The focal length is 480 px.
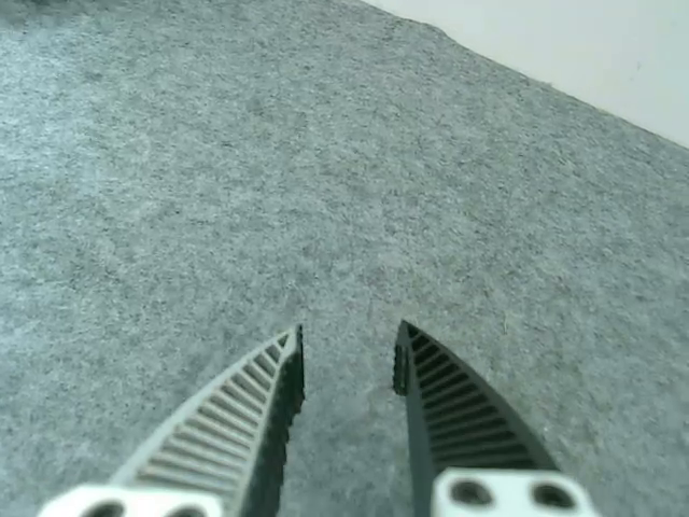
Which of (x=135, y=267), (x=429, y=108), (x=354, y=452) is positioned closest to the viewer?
(x=354, y=452)

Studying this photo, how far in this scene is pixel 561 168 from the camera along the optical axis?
338mm

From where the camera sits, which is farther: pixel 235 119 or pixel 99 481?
pixel 235 119

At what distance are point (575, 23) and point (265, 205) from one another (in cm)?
29.2

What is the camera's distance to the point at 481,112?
35.6cm

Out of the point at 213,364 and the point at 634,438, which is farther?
the point at 634,438

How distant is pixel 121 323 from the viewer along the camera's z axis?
197mm

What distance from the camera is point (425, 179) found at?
0.296 metres

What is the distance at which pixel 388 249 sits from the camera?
25.4cm

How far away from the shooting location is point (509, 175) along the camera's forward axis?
1.048 feet

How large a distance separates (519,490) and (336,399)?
13.1 cm

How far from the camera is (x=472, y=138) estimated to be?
1.094 ft

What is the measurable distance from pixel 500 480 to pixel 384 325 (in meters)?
0.152

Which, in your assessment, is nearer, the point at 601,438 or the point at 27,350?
the point at 27,350

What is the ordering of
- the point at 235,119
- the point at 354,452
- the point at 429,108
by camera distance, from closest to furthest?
the point at 354,452 < the point at 235,119 < the point at 429,108

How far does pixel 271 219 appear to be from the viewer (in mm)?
248

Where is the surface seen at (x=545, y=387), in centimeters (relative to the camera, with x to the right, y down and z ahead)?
(9.4, 6.0, 22.7)

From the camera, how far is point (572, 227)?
30.2 centimetres

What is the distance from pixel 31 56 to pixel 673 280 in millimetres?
400

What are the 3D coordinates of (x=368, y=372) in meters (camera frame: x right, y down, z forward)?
(0.011, 0.049, 0.210)

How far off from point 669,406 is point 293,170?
22.6cm

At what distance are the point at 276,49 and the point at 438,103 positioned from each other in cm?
12.1

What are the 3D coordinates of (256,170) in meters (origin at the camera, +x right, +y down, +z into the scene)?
(-0.047, -0.048, 0.266)
